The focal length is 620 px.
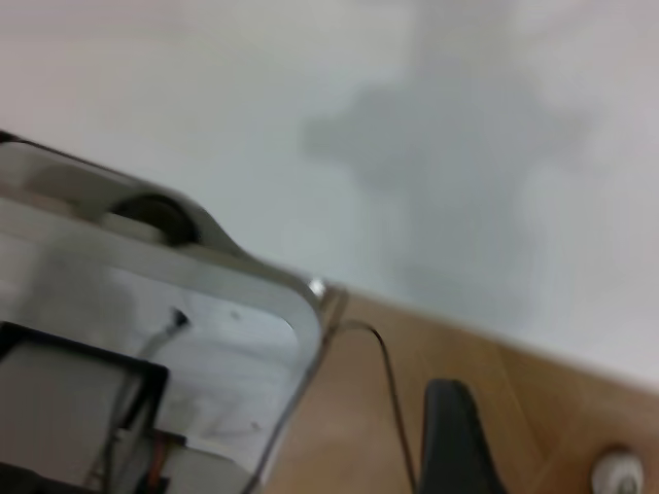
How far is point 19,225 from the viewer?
371 mm

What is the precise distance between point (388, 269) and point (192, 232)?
12.5 cm

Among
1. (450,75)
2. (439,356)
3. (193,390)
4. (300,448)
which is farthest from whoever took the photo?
(300,448)

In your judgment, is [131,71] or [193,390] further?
[193,390]

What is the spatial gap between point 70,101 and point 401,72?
0.188 m

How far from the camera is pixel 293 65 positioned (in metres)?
0.349

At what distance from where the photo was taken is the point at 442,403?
11.1 centimetres

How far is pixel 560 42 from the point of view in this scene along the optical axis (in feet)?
1.112

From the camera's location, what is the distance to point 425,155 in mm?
366

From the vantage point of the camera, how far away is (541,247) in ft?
1.268

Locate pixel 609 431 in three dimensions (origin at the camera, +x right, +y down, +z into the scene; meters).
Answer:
(0.637, 0.402, 1.413)

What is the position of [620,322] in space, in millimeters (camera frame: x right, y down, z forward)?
(190, 45, 406)

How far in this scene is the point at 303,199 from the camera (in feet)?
1.243

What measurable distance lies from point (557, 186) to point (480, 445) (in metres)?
0.302

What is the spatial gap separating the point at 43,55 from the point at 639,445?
1482mm

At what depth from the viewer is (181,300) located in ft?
1.274

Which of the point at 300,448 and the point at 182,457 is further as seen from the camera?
the point at 300,448

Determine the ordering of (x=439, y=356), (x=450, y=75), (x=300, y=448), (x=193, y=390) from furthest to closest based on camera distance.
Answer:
(x=300, y=448) → (x=439, y=356) → (x=193, y=390) → (x=450, y=75)

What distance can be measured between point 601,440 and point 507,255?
4.030ft

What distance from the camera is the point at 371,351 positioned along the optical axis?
4.470 ft

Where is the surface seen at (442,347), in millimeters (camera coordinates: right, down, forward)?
(254, 205, 1348)

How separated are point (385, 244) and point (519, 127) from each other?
103mm

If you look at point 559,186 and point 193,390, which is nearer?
point 559,186
